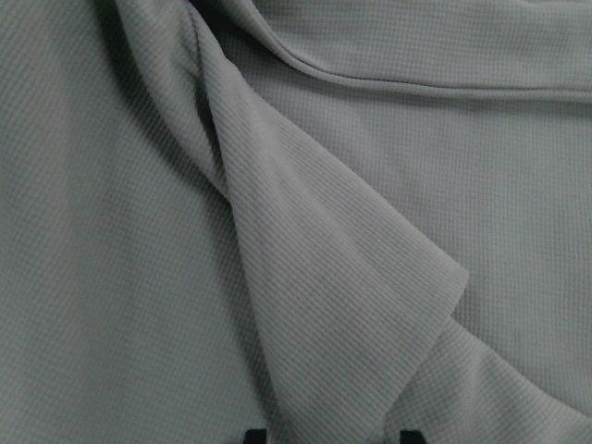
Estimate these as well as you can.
[INFO] sensor-to-spot at (541, 175) distance (centimetres): 19.5
[INFO] closer to camera (the spot at (308, 87) vs the spot at (433, 319)): spot at (433, 319)
[INFO] Euclidean distance the spot at (423, 151) to the spot at (433, 319) (centimetres): 7.5
